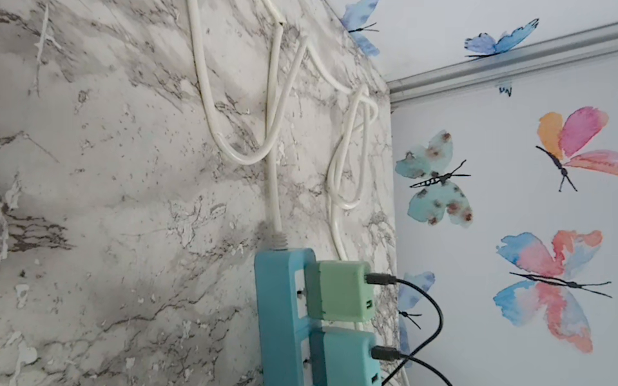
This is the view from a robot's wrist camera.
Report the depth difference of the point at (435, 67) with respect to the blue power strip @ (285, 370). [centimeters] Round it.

43 cm

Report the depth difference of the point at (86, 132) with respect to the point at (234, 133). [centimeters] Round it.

-13 cm

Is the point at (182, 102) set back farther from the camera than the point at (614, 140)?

no

